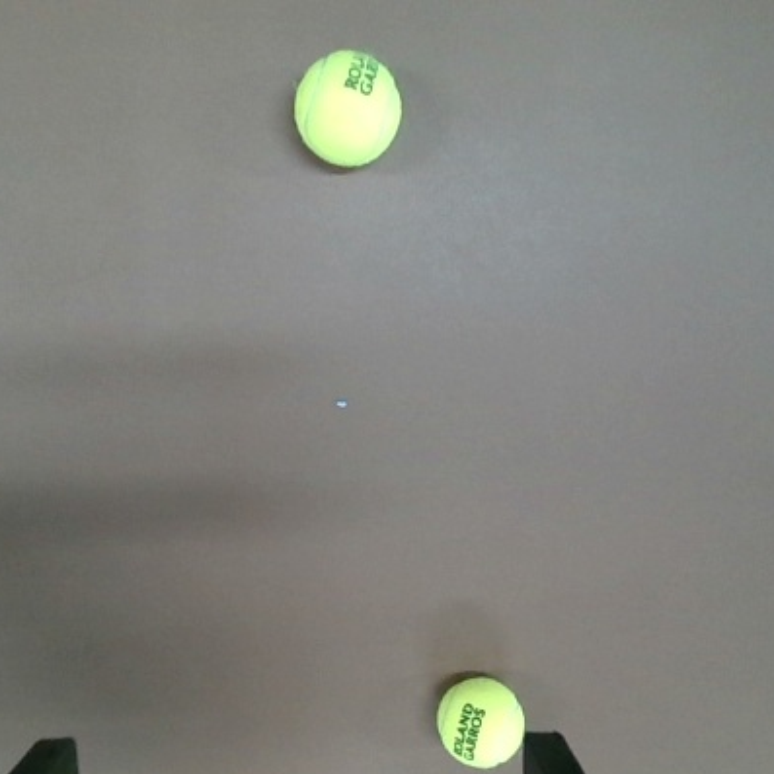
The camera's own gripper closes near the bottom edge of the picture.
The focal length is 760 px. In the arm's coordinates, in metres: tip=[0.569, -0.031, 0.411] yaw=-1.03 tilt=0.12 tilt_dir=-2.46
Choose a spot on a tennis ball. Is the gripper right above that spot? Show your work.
Tennis ball: pixel (349, 108)
Where the gripper would land: (321, 420)
Offset right in the picture ≈ 0.022 m
Offset up in the picture ≈ 0.204 m
Picture right, in the arm's axes = (cos(yaw), sin(yaw)) = (cos(-1.03), sin(-1.03)) = (0.515, -0.857)
Picture up, in the arm's axes = (-sin(yaw), cos(yaw)) = (0.857, 0.515)
Move = offset right × picture right + offset up × picture up = 0.022 × (0.515, -0.857) + 0.204 × (0.857, 0.515) = (0.186, 0.086) m
Goal = tip + move = (0.569, -0.031) + (0.186, 0.086) = (0.755, 0.055) m
Distance to move = √(0.186² + 0.086²) = 0.205 m
Lined up (within 0.02 m)? 0.205 ≥ 0.02, so no
